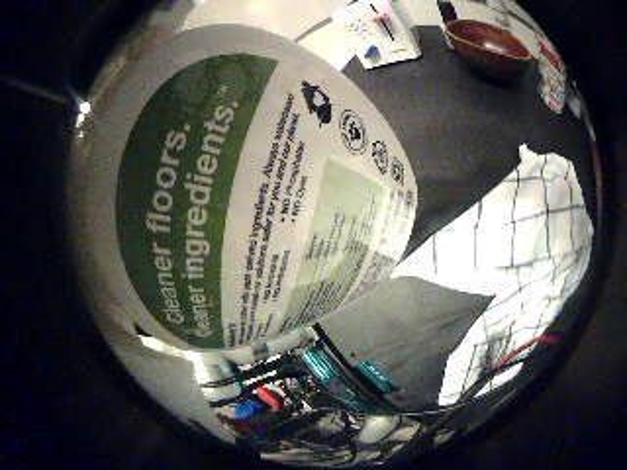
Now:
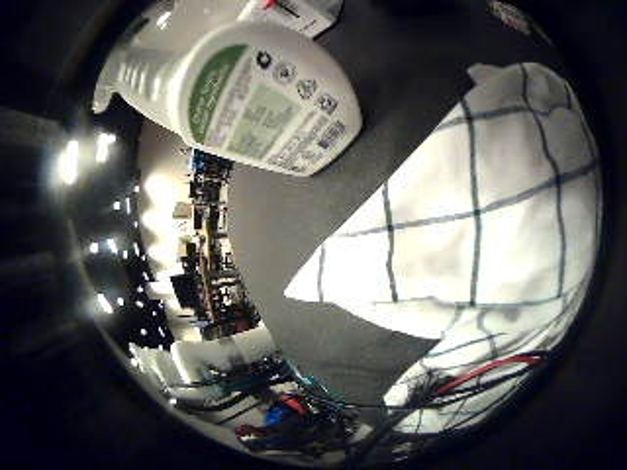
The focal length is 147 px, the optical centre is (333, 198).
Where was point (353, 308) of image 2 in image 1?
[445, 281]
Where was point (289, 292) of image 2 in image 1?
[401, 273]
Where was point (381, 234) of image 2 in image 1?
[472, 230]
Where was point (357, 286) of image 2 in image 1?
[454, 263]
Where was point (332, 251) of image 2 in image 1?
[441, 240]
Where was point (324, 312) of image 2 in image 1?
[414, 291]
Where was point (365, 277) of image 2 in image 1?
[460, 256]
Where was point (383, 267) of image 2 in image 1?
[471, 249]
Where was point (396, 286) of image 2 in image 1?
[477, 260]
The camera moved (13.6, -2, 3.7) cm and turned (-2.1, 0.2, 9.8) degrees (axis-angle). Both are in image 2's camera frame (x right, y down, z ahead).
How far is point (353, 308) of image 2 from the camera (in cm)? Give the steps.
Match in image 1: (445, 281)
Lens distortion: too large to triangulate
Depth by eye ≈ 10.5 cm
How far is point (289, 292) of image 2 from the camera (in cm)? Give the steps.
Match in image 1: (401, 273)
Lens distortion: too large to triangulate
Depth by eye ≈ 12.1 cm
